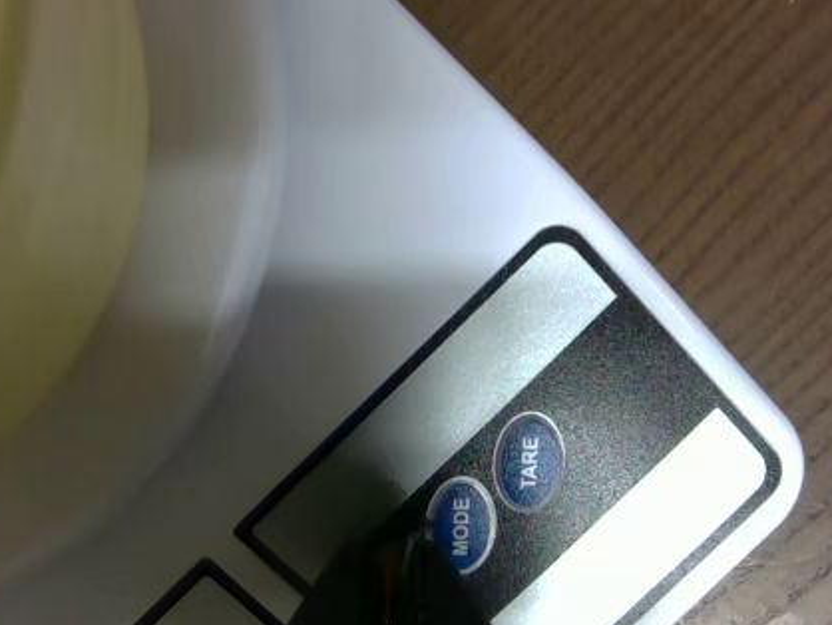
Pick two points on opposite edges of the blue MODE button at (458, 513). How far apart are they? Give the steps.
Physical size ≈ 1.3 cm
Opposite edges: (441, 488), (488, 554)
Size in the image = √((488 − 441)² + (554 − 488)²) = 81 px
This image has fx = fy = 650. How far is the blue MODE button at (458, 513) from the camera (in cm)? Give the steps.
Distance from the camera = focal length × physical size ÷ size in the image = 650 × 1.3 ÷ 81 = 10.4 cm
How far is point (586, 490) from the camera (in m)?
0.099
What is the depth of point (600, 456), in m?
0.099
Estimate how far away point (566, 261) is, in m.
0.095
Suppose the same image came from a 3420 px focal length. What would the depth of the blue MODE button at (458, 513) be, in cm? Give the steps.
Distance from the camera = focal length × physical size ÷ size in the image = 3420 × 1.3 ÷ 81 = 54.9 cm
